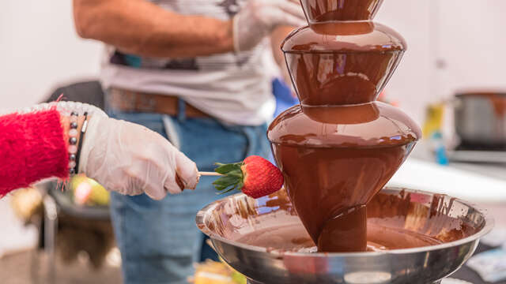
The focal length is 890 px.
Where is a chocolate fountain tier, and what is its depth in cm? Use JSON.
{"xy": [340, 165], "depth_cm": 88.5}
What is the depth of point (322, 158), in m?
0.886
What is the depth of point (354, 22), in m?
0.917
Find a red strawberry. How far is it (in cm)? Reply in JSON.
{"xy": [250, 177], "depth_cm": 94.6}
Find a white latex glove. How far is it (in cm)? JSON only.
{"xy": [134, 160], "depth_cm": 100.9}
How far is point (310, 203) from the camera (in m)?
0.925
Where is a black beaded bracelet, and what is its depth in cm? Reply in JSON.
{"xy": [74, 141], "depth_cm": 97.4}
